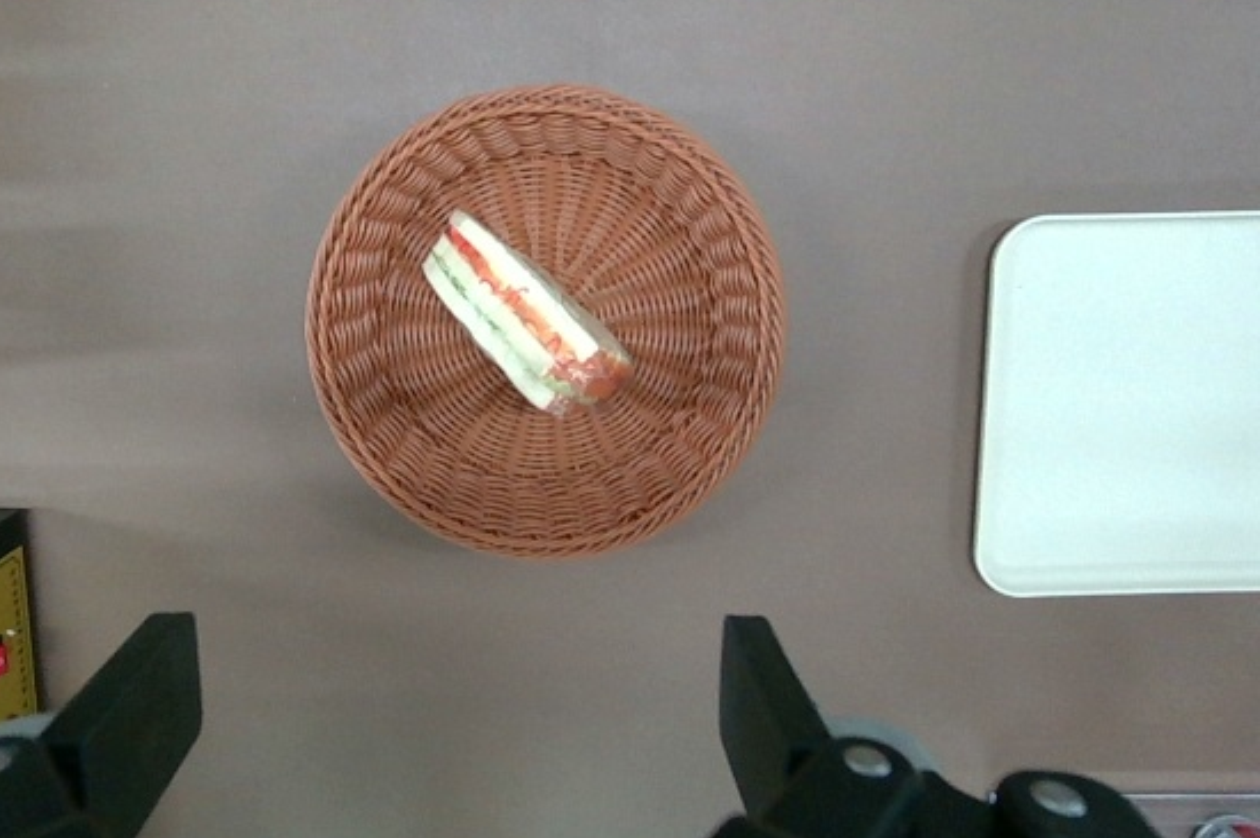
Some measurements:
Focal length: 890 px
I need the actual distance from the basket located at (390, 447) to the sandwich located at (523, 317), not the on-screen one.
=> about 14.6 cm
Measure the width of the basket located at (390, 447) from the image.
=> about 29.1 cm
With the gripper opened to 10 cm, will the sandwich located at (523, 317) fit between the fingers? (yes/no)
=> yes
How long is the sandwich located at (523, 317), as best you can tell?
=> about 14.0 cm
Which has the larger distance to the camera, the sandwich located at (523, 317) or the basket located at (390, 447)?
=> the basket
What's the depth to the tray located at (1135, 401)?
=> about 60.3 cm
